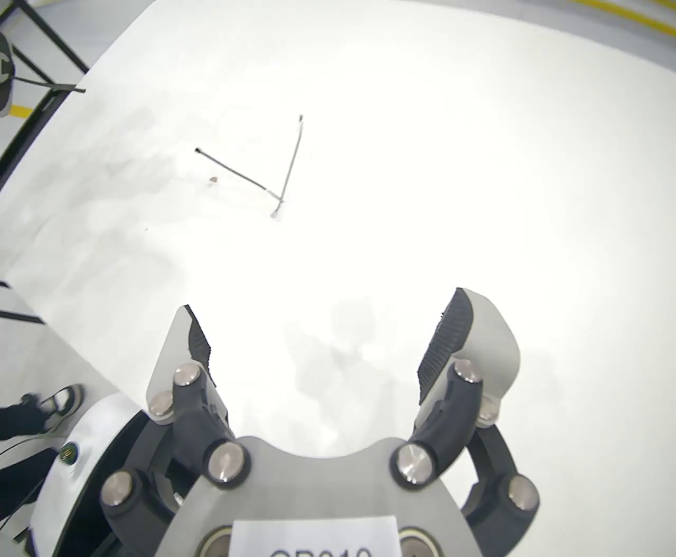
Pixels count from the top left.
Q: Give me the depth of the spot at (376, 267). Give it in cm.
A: About 24.2 cm from the camera.
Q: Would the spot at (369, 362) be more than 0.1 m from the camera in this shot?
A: yes
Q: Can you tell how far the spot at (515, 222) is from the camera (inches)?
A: I'd estimate 9.3 in.
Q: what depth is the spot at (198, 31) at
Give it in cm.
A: 40.9 cm or so.
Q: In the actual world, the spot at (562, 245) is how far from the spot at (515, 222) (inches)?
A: I'd say 1.7 in.
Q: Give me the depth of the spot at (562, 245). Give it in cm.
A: Approximately 22.1 cm.
